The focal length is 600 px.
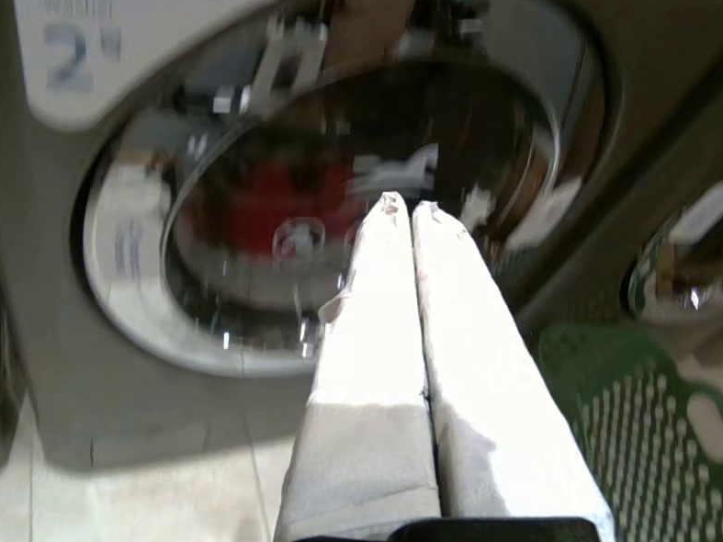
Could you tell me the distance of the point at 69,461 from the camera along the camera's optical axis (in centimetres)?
84.5

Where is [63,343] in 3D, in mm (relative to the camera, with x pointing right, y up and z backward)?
(-307, -74, -612)

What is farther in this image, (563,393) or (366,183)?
(563,393)

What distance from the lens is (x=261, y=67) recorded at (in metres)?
0.434

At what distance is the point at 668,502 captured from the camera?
1.013 m

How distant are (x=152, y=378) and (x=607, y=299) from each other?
0.709 meters

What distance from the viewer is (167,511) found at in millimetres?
961

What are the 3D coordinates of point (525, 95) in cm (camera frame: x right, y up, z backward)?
(15.4, 16.7, -57.0)

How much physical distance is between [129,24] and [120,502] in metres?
0.815

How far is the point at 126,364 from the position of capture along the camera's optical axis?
2.235 ft

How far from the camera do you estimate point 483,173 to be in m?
0.667

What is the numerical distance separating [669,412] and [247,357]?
725 mm

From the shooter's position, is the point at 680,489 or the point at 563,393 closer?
the point at 680,489

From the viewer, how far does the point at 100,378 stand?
0.685 m

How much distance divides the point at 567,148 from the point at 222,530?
2.544 feet

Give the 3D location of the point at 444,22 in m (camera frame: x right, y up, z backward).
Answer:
(0.063, 0.193, -0.464)

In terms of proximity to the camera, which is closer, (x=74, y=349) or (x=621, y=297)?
(x=74, y=349)

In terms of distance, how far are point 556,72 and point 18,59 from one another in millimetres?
438

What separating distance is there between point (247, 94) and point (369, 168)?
0.173m

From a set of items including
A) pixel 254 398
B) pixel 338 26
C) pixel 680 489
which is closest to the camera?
pixel 338 26

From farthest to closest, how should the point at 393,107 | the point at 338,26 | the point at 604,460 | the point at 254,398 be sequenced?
the point at 604,460, the point at 254,398, the point at 393,107, the point at 338,26

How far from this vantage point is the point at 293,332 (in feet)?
2.529

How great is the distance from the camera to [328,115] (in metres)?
0.509
